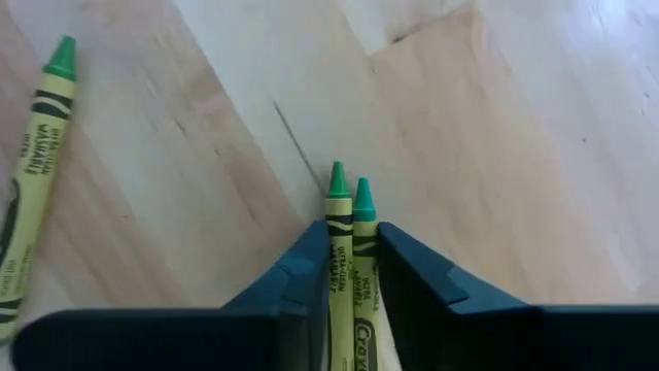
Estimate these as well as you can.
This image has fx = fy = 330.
(1) From this vantage point, how far off is pixel (582, 187)? A rough figure will do.
Solution: 0.11 m
(2) Is it more than 0.2 m from the camera to pixel (163, 298)? Reply YES or NO.
Solution: NO
(3) camera to pixel (592, 164) distance pls
A rough figure will do.
Solution: 0.11 m
(4) Where along the depth axis is pixel (589, 81), counting from the camera? A rough figure will do.
Solution: 0.11 m
(5) How far is it from pixel (582, 187) over to pixel (357, 137)? A rough figure will do.
Solution: 0.08 m
(6) Determine whether pixel (610, 120) is located at a distance greater than 0.2 m from the camera. Reply YES or NO.
Solution: NO
(7) Give me the depth of pixel (357, 137). A rough figure will do.
Solution: 0.10 m
